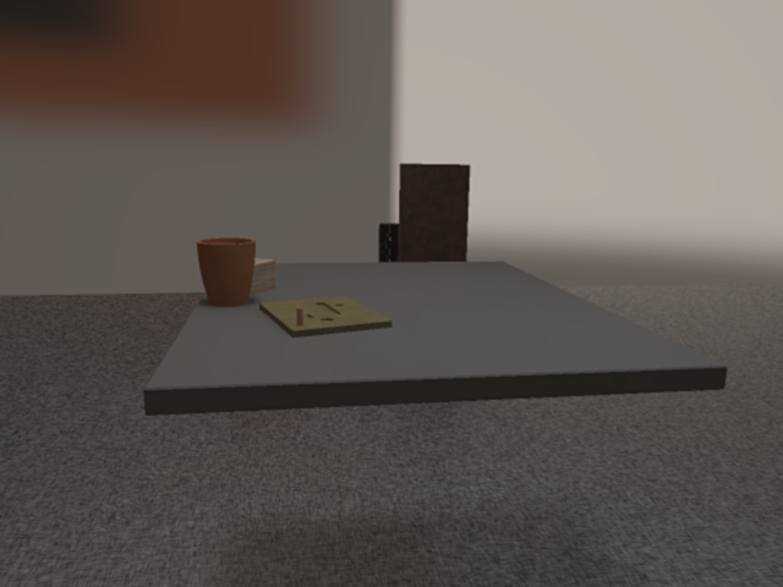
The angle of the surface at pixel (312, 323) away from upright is 89°.
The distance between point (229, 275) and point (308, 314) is 0.15 meters.
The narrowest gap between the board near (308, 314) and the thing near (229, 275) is 0.04 meters.
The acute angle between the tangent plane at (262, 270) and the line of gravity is 1°.
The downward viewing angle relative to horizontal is 12°.
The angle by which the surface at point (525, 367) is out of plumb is 89°.
